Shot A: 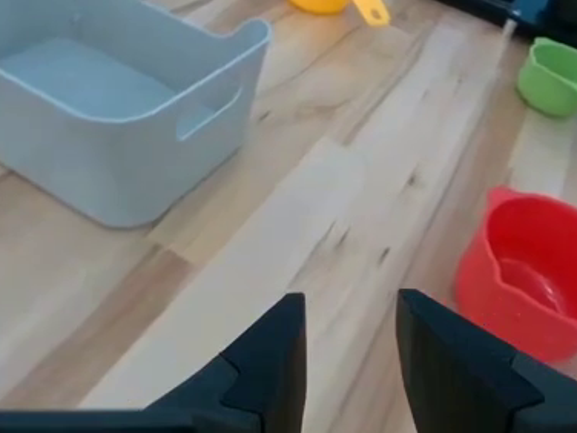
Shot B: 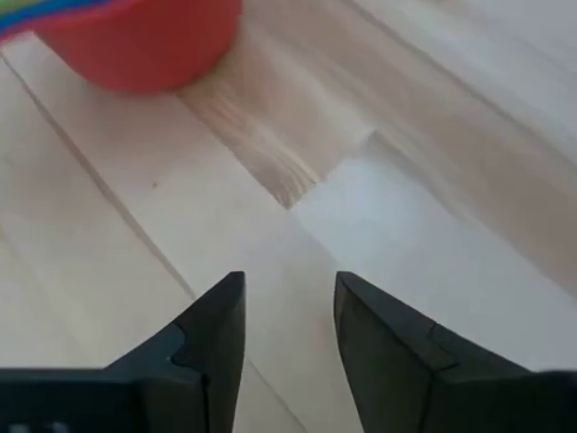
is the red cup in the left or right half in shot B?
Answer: left
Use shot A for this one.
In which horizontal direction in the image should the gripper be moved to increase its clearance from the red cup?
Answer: left
